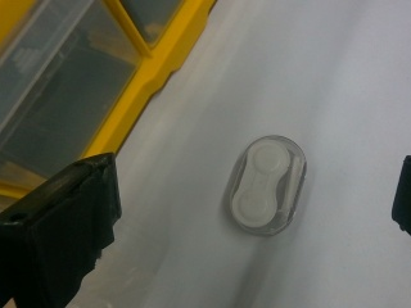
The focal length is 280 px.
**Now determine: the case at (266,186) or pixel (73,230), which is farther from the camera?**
I think the case at (266,186).

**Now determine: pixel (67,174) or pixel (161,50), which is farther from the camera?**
I think pixel (161,50).

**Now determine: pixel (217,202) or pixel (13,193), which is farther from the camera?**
I think pixel (217,202).

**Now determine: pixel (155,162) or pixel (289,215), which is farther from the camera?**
I think pixel (155,162).

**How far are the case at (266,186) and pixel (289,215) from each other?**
I get 0.023m.

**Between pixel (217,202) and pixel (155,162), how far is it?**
Around 0.056m, point to point.

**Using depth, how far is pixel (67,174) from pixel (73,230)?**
Straight line: 0.017m.

